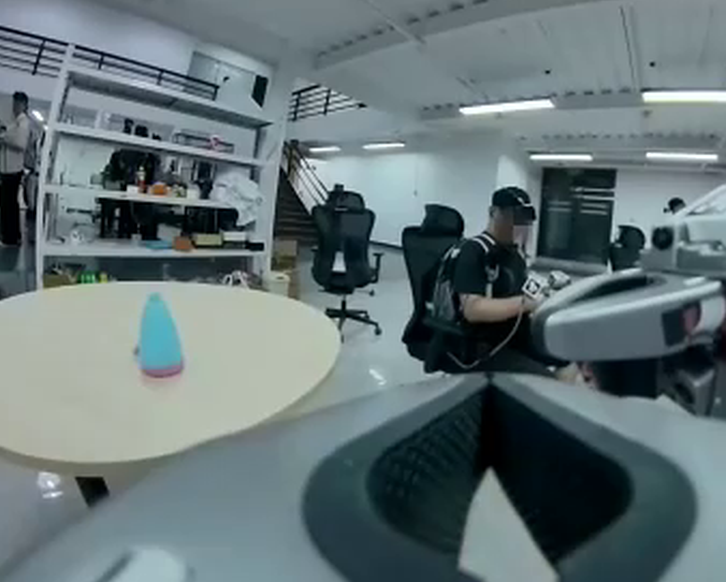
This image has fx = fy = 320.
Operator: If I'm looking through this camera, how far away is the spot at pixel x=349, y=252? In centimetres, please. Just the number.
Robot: 267.9
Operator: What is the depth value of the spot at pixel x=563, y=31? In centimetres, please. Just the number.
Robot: 182.5
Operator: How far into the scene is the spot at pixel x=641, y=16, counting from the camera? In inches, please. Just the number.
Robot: 49.7
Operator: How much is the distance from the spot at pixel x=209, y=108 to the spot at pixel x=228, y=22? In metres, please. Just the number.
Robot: 1.125
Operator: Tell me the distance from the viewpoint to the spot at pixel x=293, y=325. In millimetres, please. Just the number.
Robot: 944
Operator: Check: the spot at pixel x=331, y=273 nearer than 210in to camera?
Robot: yes
